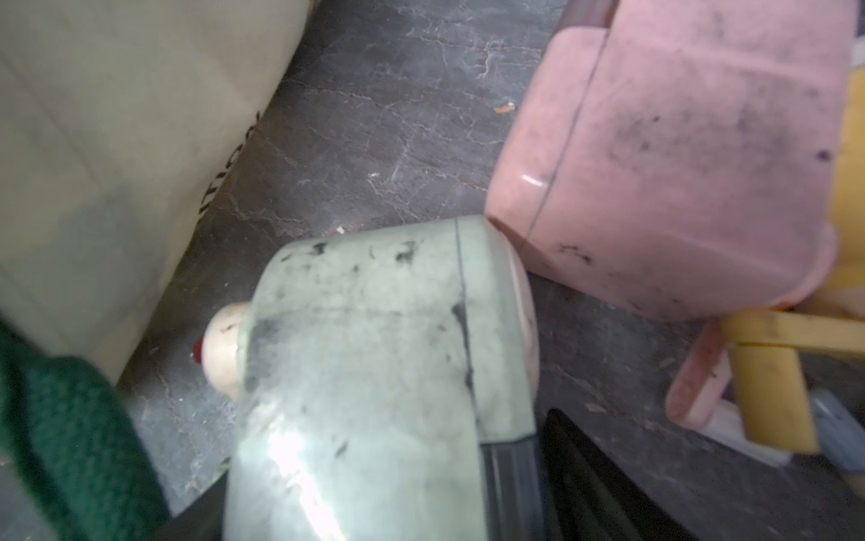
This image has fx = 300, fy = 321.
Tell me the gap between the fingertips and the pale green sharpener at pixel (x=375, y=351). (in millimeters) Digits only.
50

